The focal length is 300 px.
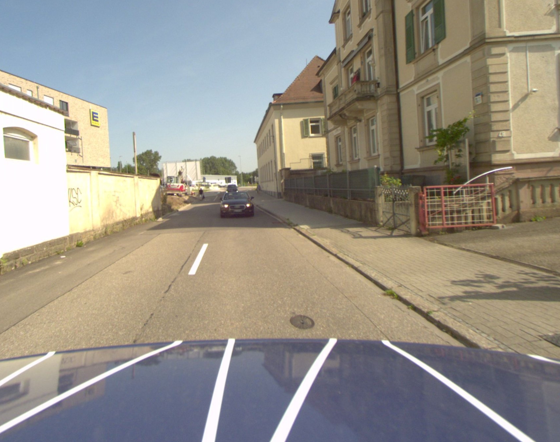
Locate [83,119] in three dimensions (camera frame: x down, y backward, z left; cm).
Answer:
(-1808, -4773, 3539)

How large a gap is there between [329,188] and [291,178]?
41.7ft

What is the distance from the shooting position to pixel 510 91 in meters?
9.72

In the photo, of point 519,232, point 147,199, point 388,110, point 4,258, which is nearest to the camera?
point 4,258

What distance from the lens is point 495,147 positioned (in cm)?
982

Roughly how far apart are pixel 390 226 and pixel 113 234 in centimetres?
974

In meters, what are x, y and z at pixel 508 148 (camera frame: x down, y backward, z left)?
(-2.18, -9.83, -6.57)

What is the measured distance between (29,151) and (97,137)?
55.1 m

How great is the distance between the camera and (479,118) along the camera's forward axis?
10.1m

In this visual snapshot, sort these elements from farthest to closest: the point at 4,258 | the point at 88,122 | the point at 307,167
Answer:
the point at 88,122
the point at 307,167
the point at 4,258

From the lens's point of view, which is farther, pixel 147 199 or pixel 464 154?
pixel 147 199

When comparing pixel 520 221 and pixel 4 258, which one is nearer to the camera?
pixel 4 258

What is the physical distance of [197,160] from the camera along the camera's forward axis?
46187mm

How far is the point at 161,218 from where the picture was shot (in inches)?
720

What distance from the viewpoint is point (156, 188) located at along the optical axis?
17631 mm

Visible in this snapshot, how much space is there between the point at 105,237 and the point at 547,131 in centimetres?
1458

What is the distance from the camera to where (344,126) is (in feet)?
63.9

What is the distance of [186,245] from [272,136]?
73.4 feet

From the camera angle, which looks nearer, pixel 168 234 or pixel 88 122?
pixel 168 234

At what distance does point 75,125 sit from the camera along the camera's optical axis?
46674 mm

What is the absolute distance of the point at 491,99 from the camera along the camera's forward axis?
960 centimetres

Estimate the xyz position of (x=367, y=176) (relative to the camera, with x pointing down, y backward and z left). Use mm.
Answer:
(-1518, -10563, -2825)

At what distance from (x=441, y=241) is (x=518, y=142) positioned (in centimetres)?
486
